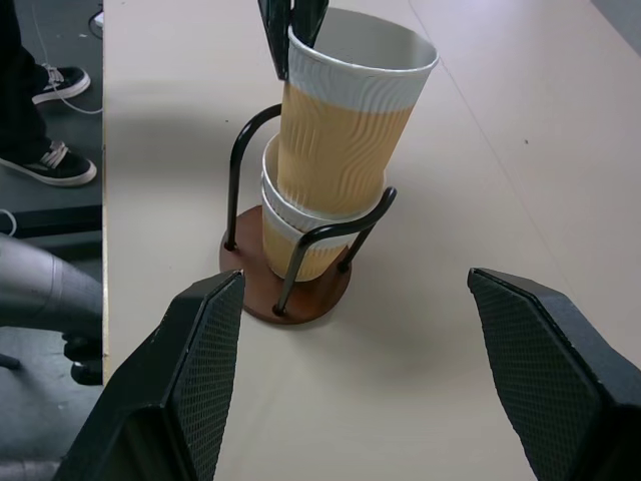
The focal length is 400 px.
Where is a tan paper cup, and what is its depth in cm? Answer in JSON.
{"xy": [353, 89], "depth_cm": 15.4}
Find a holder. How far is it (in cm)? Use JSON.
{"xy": [270, 291], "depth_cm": 29.6}
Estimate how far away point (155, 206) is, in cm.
32.1
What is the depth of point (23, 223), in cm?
92.2
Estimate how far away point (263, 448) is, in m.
0.25
